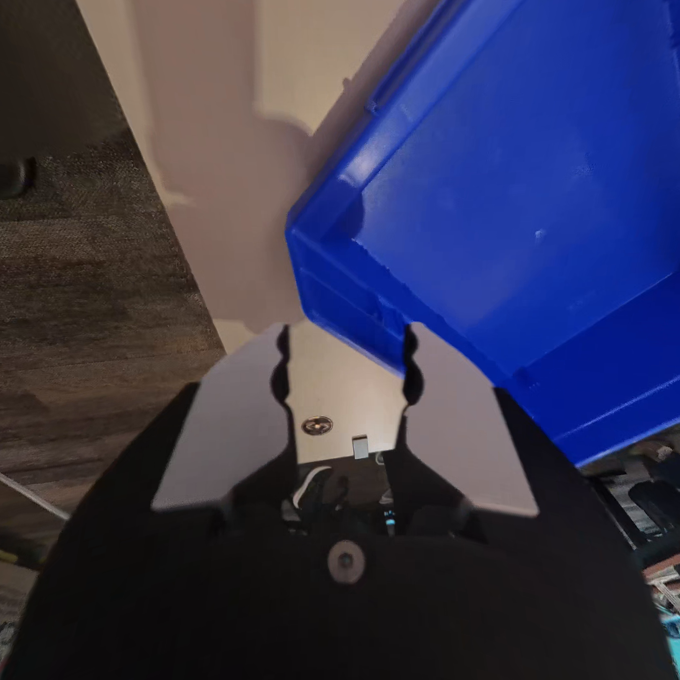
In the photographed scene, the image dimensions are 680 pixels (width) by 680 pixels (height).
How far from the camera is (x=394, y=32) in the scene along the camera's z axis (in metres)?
0.149

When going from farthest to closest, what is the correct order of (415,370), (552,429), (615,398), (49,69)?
(552,429) → (615,398) → (49,69) → (415,370)

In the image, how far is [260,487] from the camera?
66 mm

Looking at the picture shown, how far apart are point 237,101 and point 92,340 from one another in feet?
4.106

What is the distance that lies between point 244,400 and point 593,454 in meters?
0.293

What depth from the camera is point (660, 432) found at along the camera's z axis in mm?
2130

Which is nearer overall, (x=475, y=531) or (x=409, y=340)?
(x=475, y=531)

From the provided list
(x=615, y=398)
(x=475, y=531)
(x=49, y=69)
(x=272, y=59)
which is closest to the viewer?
(x=475, y=531)

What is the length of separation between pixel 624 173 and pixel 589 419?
0.187 meters

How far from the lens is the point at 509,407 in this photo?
83 millimetres

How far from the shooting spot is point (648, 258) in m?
0.247

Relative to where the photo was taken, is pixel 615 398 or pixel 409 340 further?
pixel 615 398

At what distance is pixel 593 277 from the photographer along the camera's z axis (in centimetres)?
25.2

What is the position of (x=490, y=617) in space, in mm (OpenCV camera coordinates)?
(21, 39, 42)

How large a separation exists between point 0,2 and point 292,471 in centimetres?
26.4

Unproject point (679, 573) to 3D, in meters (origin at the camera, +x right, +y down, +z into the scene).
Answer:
(1.829, 1.266, 1.578)

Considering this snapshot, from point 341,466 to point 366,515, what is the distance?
314 millimetres

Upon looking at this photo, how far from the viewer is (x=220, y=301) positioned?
229 millimetres

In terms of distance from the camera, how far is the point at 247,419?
0.079 metres

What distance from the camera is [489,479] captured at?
0.065 metres

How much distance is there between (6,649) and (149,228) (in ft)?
8.087

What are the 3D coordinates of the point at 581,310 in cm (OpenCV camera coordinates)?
(21.8, -2.6, 27.4)

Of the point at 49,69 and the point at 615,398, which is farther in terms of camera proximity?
the point at 615,398
